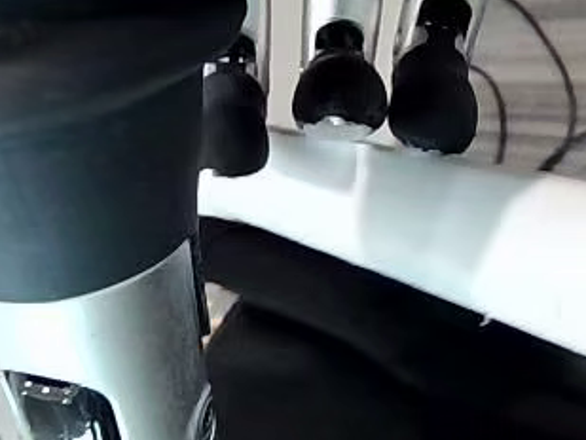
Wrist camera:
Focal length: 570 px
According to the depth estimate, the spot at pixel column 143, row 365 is 0.065m from the camera.
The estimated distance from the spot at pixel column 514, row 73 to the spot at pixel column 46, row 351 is 0.756m.
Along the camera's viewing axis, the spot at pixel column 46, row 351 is 0.061m out.
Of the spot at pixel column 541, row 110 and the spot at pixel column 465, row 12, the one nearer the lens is the spot at pixel column 465, row 12.
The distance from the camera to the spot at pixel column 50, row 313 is 0.059m.
